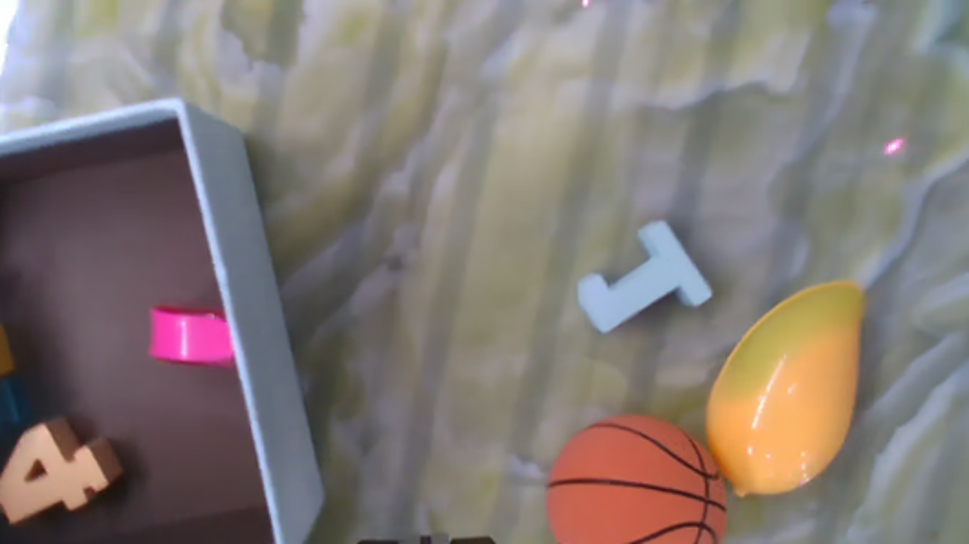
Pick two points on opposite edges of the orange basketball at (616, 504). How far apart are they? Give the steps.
Real size ~ 5.6 cm
Edge pixels: (548, 504), (724, 504)
Apparent size = 724 - 548 = 176 px
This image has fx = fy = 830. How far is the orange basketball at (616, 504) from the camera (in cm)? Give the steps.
Distance = focal length * real size / apparent size = 830 * 5.6 / 176 = 26.4 cm
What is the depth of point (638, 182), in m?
0.307
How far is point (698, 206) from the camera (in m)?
0.308
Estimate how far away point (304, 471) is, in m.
0.295
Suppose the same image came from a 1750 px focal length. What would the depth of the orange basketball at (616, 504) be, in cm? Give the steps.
Distance = focal length * real size / apparent size = 1750 * 5.6 / 176 = 55.7 cm
